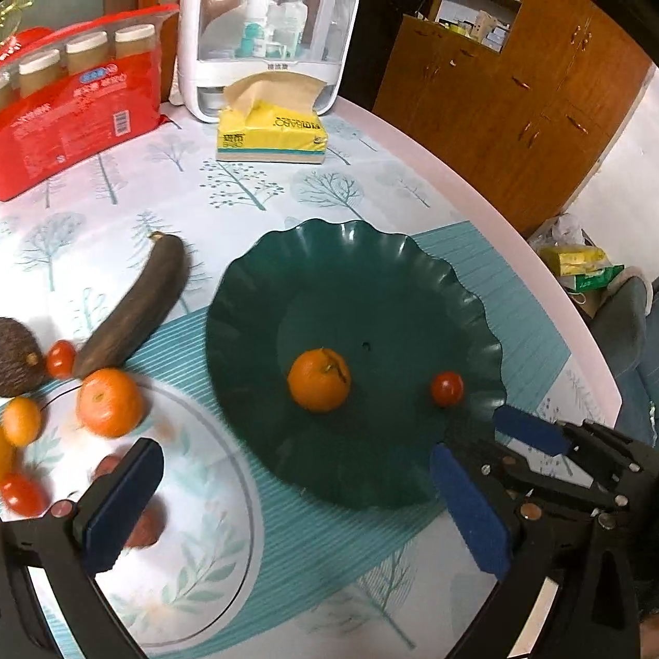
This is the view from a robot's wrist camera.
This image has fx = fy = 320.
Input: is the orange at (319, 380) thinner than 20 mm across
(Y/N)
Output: N.
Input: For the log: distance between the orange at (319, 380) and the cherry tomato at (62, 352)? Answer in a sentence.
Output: The cherry tomato at (62, 352) lies at a distance from the orange at (319, 380) of about 181 mm.
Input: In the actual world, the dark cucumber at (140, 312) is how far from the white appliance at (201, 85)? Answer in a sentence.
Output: From the dark cucumber at (140, 312) to the white appliance at (201, 85) it is 364 mm.
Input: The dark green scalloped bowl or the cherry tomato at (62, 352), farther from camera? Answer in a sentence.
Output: In this photo, of the dark green scalloped bowl and the cherry tomato at (62, 352), the more distant one is the dark green scalloped bowl.
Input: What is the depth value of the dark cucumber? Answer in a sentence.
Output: The dark cucumber has a depth from the camera of 200 mm.
